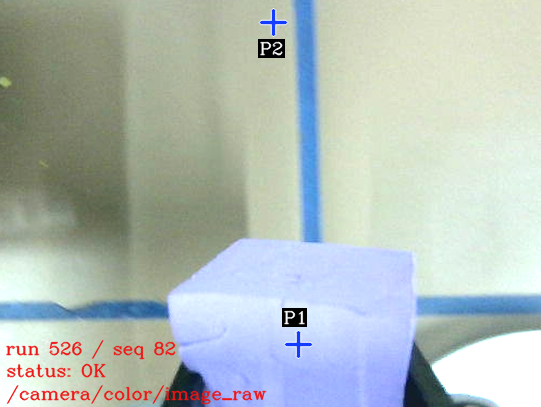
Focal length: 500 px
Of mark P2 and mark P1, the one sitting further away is mark P2.
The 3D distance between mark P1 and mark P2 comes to 6.8 inches.
